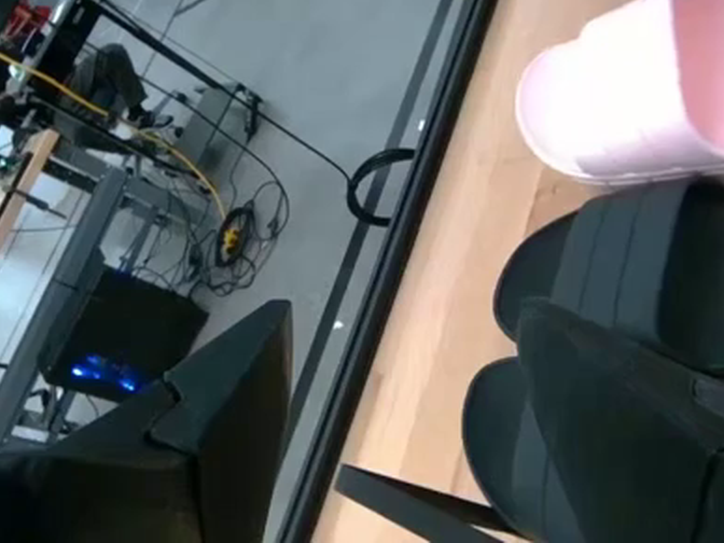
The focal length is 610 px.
fingertip distance (the pink slide) = 303 mm
